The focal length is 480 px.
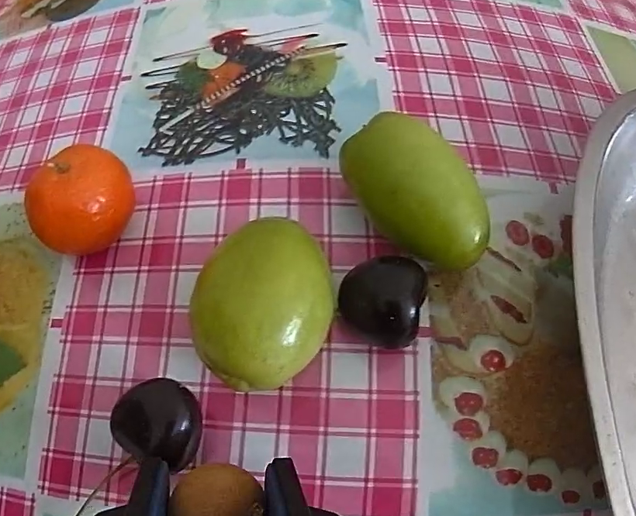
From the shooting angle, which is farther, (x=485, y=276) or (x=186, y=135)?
(x=186, y=135)

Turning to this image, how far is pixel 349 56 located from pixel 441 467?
0.171 m

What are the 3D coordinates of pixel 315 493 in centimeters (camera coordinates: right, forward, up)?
(0.1, 12.7, -6.8)

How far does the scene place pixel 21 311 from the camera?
0.154 metres

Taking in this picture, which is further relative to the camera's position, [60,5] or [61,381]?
[60,5]

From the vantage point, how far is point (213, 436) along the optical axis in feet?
0.440

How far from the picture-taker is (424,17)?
0.719 feet

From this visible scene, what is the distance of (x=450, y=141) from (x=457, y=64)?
49 millimetres

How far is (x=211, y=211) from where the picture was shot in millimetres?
170

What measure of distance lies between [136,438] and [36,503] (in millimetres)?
52

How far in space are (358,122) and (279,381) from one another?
0.370 feet

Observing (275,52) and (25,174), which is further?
(275,52)

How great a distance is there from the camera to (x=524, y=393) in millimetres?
140

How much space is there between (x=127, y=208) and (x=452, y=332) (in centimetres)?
11.6

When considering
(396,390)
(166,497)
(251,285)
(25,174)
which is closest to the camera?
(166,497)

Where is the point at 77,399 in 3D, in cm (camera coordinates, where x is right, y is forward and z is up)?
(-7.9, 13.9, -4.6)

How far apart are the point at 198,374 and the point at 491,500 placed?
0.101 metres

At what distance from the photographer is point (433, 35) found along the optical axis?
0.696 feet

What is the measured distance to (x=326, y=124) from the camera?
18.7 cm

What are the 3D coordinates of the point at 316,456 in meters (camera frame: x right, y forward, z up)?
(0.001, 0.132, -0.058)

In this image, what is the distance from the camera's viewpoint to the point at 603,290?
0.496 feet

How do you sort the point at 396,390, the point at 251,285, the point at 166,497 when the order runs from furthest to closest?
1. the point at 396,390
2. the point at 251,285
3. the point at 166,497

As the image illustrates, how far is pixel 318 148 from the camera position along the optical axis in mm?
181
